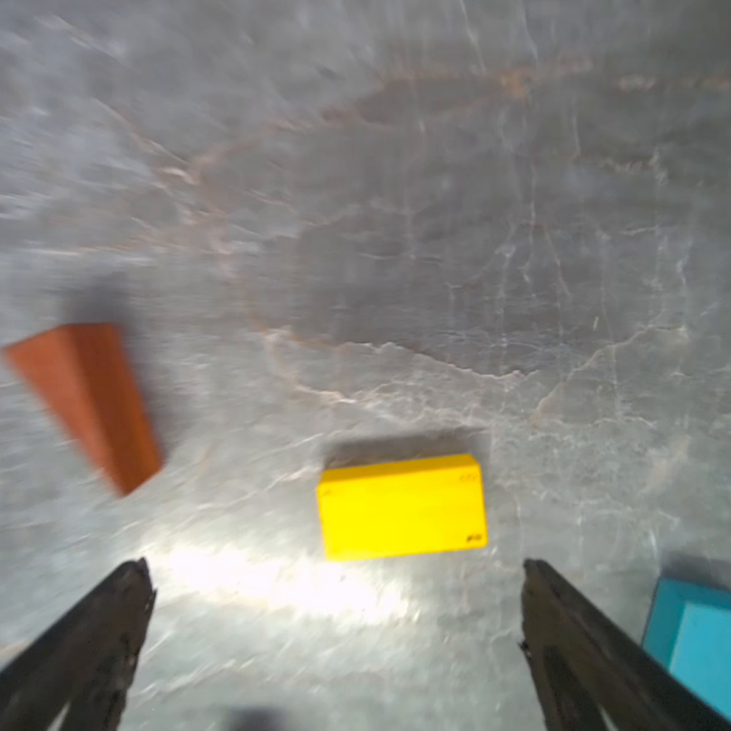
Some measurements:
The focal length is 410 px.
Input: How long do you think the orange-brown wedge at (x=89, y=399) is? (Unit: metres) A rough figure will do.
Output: 0.06
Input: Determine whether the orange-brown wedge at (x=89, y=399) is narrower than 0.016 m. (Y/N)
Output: N
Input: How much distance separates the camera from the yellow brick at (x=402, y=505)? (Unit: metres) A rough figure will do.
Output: 0.15
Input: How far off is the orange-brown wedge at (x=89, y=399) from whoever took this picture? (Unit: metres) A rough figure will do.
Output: 0.14
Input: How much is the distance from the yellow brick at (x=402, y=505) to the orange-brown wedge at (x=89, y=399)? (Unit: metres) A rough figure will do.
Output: 0.12
